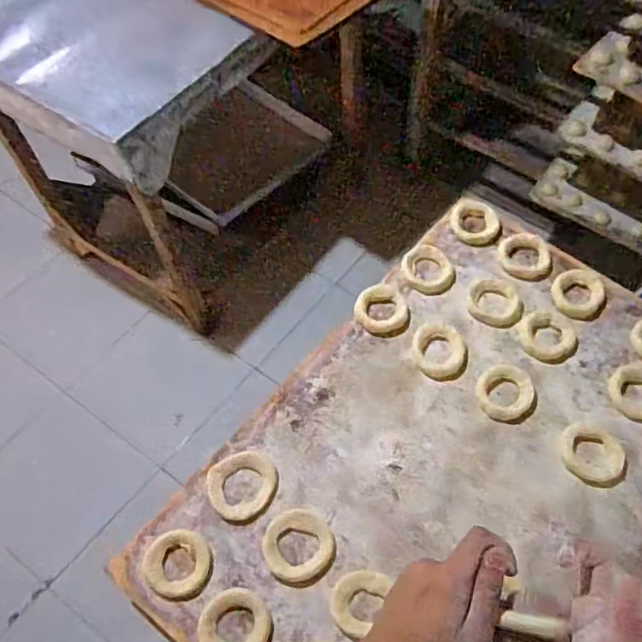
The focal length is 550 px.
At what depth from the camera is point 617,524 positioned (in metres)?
0.50

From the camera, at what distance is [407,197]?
6.869ft

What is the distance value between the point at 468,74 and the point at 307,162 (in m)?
0.58

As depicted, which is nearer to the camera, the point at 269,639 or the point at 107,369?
the point at 269,639

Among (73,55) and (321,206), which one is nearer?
(73,55)

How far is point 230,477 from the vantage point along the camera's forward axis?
1.781 ft

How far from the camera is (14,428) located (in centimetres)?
173.2

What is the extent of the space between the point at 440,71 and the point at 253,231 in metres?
0.78

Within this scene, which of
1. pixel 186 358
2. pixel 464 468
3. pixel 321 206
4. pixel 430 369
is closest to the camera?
pixel 464 468

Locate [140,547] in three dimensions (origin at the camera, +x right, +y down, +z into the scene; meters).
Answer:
(-0.171, 0.219, 0.514)

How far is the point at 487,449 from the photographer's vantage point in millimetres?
548

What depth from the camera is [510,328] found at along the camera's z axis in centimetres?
62.4

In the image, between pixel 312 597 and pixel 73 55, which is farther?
pixel 73 55

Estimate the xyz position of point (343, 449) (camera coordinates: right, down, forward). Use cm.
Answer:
(2.4, 13.6, 55.7)

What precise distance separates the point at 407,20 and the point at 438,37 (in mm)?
128

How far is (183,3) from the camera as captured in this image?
1548 millimetres

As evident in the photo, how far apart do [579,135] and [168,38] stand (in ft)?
3.72

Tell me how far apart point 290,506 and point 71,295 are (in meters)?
1.60

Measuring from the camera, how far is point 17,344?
1844mm

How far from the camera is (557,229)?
1953 millimetres

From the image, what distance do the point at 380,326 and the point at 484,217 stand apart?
212 mm

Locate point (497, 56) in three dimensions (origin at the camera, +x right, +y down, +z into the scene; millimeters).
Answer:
(552, -784, 1828)

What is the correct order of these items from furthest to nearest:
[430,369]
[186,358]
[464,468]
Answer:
[186,358], [430,369], [464,468]
